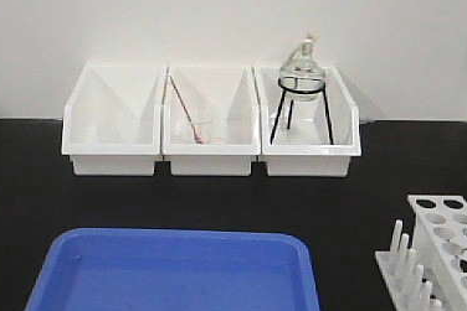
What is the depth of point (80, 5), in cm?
109.2
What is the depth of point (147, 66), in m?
1.138
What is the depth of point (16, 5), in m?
1.097
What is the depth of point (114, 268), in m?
0.798
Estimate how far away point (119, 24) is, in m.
1.107
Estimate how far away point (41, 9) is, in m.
1.095
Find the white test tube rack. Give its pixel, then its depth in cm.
(463, 302), 62.0 cm
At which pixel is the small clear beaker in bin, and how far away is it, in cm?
(190, 129), 111.4 cm
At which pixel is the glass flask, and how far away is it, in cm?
(303, 74), 101.8 cm
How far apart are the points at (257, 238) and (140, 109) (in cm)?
44.2
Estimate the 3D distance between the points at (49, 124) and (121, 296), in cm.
51.5
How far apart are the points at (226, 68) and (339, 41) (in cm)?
21.2
